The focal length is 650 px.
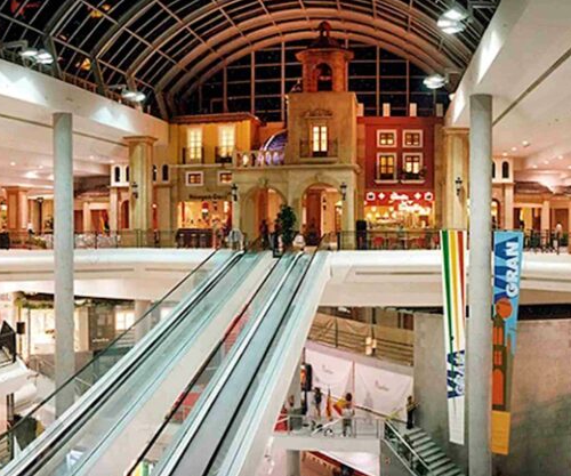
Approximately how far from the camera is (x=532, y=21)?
9.93 metres

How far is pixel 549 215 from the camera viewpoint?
31.9 metres

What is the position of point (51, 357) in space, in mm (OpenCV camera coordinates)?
(-8482, 4355, 23922)

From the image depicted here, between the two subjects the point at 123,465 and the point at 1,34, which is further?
the point at 1,34

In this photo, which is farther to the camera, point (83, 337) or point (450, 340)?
point (83, 337)

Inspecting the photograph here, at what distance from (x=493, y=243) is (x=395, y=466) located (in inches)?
273

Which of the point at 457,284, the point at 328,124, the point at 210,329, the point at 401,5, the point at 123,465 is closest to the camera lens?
the point at 123,465

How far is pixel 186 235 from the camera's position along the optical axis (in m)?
21.4

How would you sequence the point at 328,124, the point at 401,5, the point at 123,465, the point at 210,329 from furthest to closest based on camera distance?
the point at 328,124
the point at 401,5
the point at 210,329
the point at 123,465

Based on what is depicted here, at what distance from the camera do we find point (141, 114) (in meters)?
24.6

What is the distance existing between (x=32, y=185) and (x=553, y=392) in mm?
28951

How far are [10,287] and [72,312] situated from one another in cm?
569

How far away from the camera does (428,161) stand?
92.5ft

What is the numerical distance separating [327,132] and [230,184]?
16.9ft

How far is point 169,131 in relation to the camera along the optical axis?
2844cm

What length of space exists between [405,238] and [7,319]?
18.9 meters

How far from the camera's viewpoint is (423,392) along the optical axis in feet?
61.7

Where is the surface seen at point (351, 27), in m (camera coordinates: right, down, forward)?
(2.77, -8.87, 27.42)

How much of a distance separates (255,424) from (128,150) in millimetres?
20465

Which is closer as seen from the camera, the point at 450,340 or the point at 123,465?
the point at 123,465

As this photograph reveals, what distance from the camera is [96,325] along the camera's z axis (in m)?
27.2

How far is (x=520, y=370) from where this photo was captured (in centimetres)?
1760

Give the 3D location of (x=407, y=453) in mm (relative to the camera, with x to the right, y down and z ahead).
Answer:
(3192, 5662, 17158)
